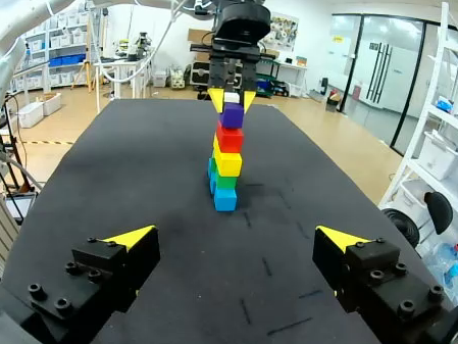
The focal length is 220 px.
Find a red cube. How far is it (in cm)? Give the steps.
Location: (230, 138)
Edge pixels: (217, 137), (243, 137)
Size in pixels = 243 - 217 = 26 px
True size ~ 3.7 cm
Depth = focal length * true size / size in pixels = 220 * 3.7 / 26 = 31.3 cm
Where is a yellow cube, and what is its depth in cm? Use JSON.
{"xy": [230, 161], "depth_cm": 31.1}
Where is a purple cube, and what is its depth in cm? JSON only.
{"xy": [232, 115], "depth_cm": 31.0}
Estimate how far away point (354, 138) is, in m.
3.011
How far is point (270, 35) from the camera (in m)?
4.053
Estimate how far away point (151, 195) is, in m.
0.335
